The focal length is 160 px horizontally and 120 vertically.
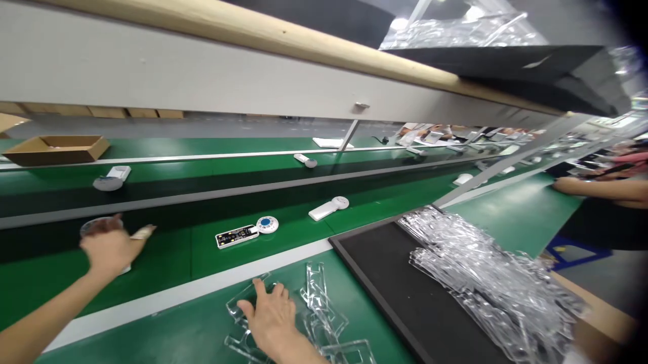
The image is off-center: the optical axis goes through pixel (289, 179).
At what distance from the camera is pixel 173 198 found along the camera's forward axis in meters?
0.51

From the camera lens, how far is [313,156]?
113.3 cm

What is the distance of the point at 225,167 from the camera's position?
77.9 cm

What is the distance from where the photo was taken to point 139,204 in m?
0.48

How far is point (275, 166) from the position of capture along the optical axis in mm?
842

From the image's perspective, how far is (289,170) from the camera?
33.24 inches

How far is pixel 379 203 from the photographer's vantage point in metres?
0.71

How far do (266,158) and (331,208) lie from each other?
1.665 ft

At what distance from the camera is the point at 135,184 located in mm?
595

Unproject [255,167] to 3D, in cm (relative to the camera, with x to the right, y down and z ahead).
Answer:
(-17.4, -8.5, 81.0)

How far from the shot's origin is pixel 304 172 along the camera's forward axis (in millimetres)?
886

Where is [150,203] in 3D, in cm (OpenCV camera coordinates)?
(-43.4, 9.8, 49.1)

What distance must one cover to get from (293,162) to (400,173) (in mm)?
715

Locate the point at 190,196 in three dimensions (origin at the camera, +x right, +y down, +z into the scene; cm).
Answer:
(-33.0, 7.7, 52.9)
